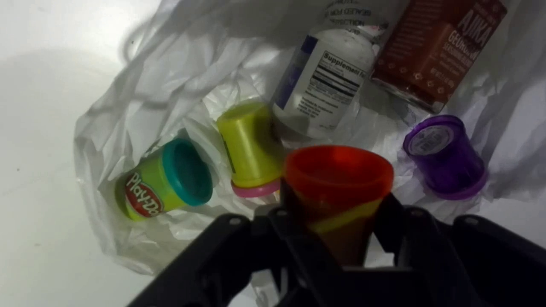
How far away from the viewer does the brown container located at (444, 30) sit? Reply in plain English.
Looks like 19 centimeters.
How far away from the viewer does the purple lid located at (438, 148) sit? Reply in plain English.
Looks like 24 centimeters.
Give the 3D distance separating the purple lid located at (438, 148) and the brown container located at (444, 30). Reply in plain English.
I get 9 centimeters.
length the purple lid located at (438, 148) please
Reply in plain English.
I make the purple lid located at (438, 148) about 7 centimeters.
